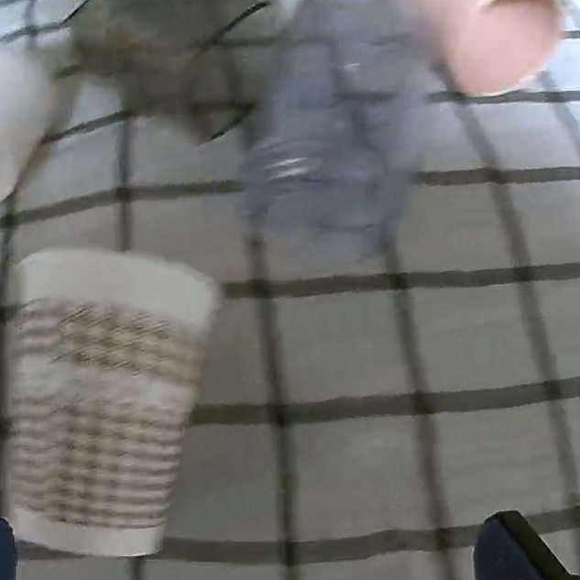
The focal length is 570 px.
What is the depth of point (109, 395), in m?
0.169
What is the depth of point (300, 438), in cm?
21.7
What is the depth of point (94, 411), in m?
0.168
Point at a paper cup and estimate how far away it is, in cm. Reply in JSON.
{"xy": [109, 331], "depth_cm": 16.9}
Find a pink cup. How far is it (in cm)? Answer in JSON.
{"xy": [451, 0], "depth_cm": 21.3}
